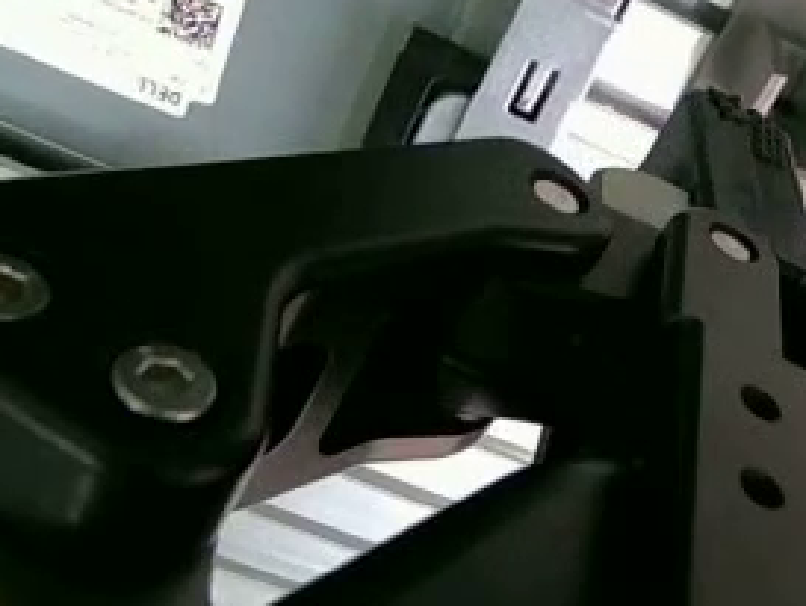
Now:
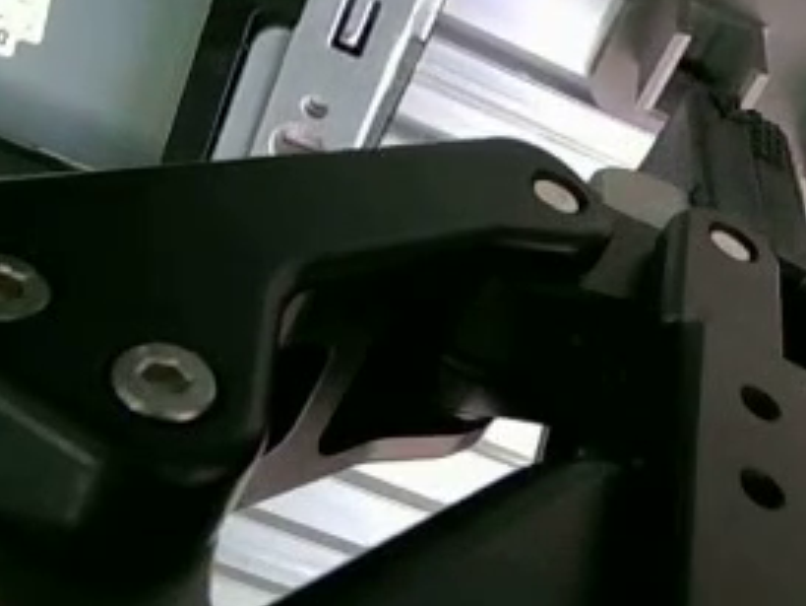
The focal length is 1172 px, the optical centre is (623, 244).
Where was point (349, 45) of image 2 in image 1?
[525, 112]
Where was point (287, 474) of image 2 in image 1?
on the gripper
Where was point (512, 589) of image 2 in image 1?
on the gripper
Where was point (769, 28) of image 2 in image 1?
out of view
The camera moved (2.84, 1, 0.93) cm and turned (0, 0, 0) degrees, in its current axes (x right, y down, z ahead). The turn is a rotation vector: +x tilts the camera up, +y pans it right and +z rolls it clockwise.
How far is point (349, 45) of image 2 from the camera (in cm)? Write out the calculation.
Same point in image 1: (525, 112)
Lens distortion: small
With the camera's turn undone = (525, 112) rotated by (0, 0, 0) degrees = (525, 112)
Shift in x = 525 - 349 = 176 px
Pixels from centre = 525 - 623 = -98 px
Depth = (focal length · move right - pixels from centre · move ahead) / shift = (1172 · 2.84 - (-98) · 0.93) / 176 = (3328.48 - (-91.14)) / 176 = 3419.62 / 176 = 19.4 cm
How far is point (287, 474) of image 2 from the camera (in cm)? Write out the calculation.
Same point in image 1: it moves with the camera, so can't triangulate
Depth ≈ 10.0 cm
